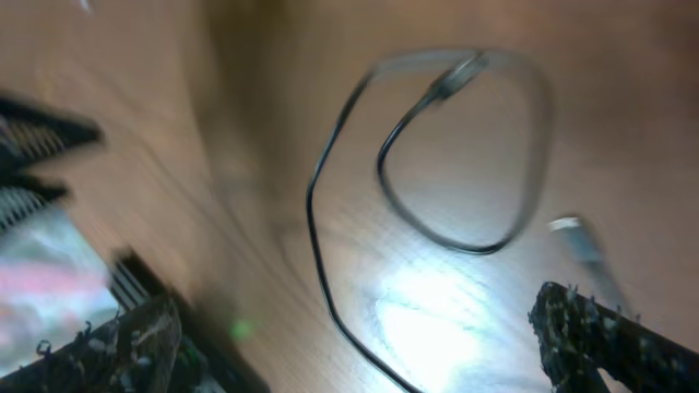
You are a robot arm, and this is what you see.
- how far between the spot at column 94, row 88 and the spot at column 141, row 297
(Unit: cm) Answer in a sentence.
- In the real scene, the spot at column 94, row 88 and the spot at column 141, row 297 are separated by 33.6 cm, point to point.
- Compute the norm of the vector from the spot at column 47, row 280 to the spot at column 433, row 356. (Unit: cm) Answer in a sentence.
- A straight line from the spot at column 47, row 280 to the spot at column 433, row 356 would be 81.9 cm long.
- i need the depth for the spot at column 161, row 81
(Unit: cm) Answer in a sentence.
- The distance from the camera to the spot at column 161, row 81 comes out to 44.5 cm.
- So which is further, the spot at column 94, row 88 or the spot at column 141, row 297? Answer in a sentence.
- Of the spot at column 94, row 88 and the spot at column 141, row 297, the camera is farther from the spot at column 94, row 88.
